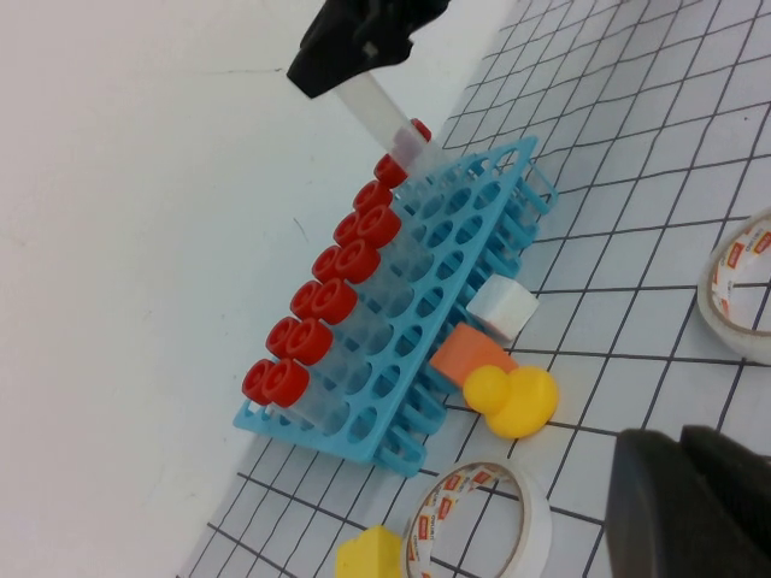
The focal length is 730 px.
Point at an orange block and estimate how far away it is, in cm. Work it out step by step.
Location: (466, 349)
Edges: (457, 384), (492, 340)
Size in the image = √((492 − 457)² + (384 − 340)²) = 56 px
Real size ≈ 3.5 cm
Distance from the camera = focal length × real size / size in the image = 730 × 3.5 / 56 = 45.6 cm
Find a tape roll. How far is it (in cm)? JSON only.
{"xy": [461, 476], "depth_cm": 42.6}
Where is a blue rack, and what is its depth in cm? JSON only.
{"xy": [477, 207], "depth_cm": 54.1}
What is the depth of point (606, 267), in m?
0.472
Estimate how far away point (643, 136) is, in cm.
53.4
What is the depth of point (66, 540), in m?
0.575
